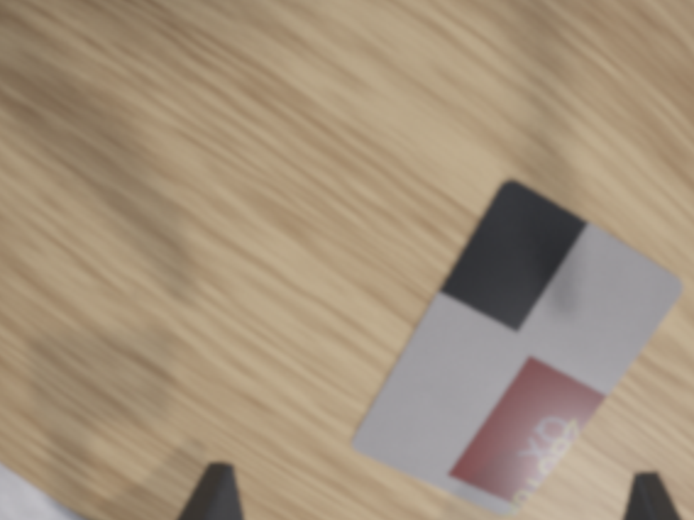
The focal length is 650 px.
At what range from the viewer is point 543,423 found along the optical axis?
0.165m

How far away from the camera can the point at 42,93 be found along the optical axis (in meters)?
0.156

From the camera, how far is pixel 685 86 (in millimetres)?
134

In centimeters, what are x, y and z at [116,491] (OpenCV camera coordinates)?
(-7.7, 7.3, 19.5)

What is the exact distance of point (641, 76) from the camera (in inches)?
5.33

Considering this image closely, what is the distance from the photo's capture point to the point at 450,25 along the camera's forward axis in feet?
0.456

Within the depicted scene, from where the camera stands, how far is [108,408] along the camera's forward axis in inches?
7.25

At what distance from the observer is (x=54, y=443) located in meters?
0.192

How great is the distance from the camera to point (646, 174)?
0.466ft

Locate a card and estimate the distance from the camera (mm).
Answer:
(516, 352), 160 mm

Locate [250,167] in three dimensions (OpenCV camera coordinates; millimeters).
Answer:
(-23, -23, 156)
